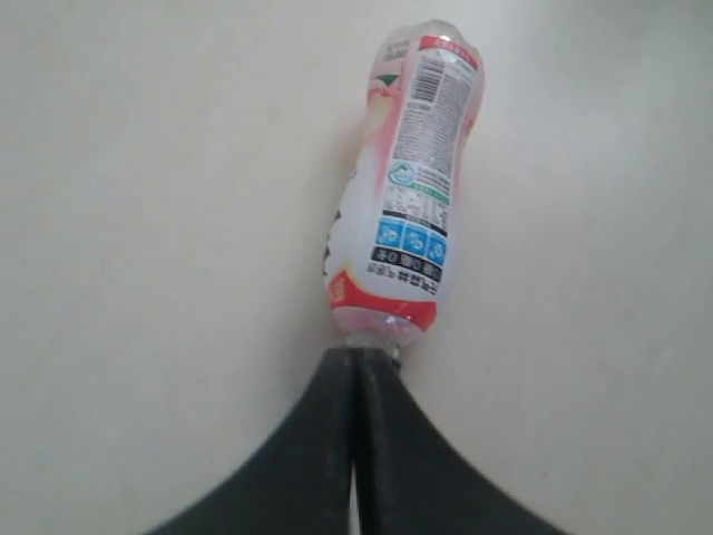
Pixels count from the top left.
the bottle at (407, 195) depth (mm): 263
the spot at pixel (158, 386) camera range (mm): 276
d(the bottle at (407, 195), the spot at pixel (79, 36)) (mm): 238
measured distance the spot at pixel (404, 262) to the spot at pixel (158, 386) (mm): 139
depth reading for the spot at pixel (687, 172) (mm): 367
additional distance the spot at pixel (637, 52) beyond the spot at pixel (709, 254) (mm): 56
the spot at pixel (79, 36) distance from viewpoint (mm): 345
